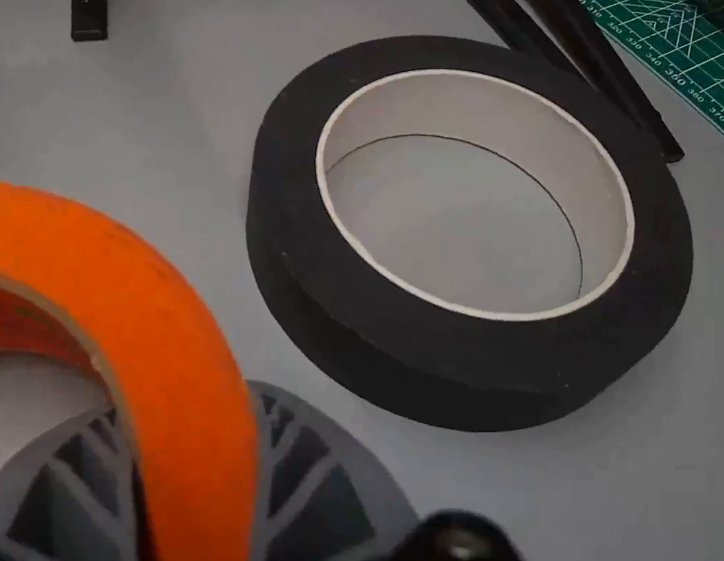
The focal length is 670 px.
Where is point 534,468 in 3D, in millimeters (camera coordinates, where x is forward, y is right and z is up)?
(163, 40, -43)

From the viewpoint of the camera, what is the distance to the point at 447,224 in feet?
0.64

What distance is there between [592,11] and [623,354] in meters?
0.17

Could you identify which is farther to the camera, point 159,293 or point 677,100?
point 677,100

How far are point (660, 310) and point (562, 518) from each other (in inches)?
2.01

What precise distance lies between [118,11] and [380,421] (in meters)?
0.17

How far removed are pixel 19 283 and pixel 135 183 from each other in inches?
3.22

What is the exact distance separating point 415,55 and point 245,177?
0.198ft

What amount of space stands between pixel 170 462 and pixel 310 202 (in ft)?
0.26

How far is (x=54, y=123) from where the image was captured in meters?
0.19

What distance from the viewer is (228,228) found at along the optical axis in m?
0.18

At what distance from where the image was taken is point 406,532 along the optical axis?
0.09m

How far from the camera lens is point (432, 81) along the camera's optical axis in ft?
0.64

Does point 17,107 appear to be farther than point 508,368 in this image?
Yes

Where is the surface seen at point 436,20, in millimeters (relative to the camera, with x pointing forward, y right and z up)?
(247, 30, 95)

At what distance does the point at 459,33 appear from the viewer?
0.24 m

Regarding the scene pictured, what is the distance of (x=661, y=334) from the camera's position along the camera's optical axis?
15.8 centimetres

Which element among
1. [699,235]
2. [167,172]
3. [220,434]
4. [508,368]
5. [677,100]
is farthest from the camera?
[677,100]

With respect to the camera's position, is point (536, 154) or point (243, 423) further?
point (536, 154)

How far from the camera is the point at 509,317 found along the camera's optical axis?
153 mm

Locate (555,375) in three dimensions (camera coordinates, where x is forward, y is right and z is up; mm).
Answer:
(148, 40, -20)

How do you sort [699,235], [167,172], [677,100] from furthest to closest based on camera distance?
[677,100] → [699,235] → [167,172]

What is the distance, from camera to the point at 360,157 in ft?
0.67
